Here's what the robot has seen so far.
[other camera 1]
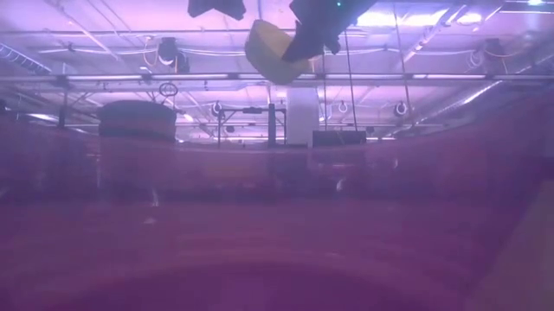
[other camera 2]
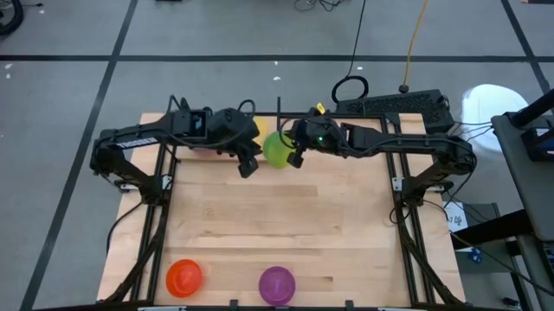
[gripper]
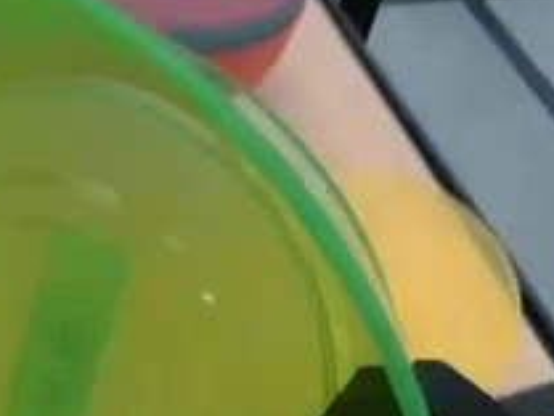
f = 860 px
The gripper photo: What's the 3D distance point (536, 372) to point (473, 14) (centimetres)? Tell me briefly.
The actual distance between point (536, 372) and point (473, 14) is close to 196.2 cm.
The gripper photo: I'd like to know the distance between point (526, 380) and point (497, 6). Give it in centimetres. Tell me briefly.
The actual distance between point (526, 380) and point (497, 6) is close to 204.1 cm.
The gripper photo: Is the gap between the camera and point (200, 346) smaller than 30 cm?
yes
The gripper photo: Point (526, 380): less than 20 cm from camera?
no
